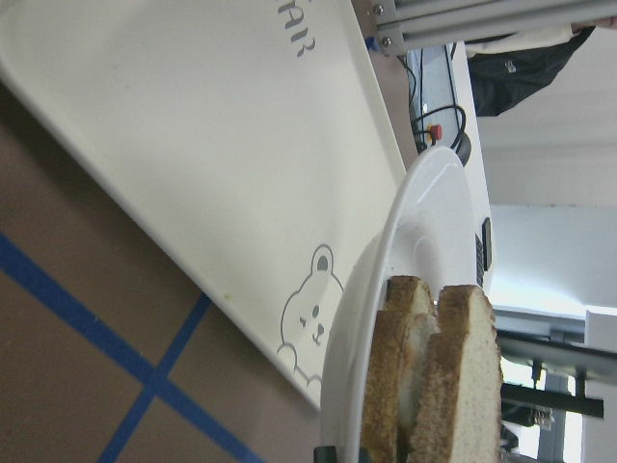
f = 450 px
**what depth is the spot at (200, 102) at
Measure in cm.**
In this image, the depth of the spot at (200, 102) is roughly 23 cm.

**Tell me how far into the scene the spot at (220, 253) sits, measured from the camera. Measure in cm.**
The spot at (220, 253) has a depth from the camera of 24 cm.

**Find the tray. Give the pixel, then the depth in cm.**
(192, 144), 23 cm

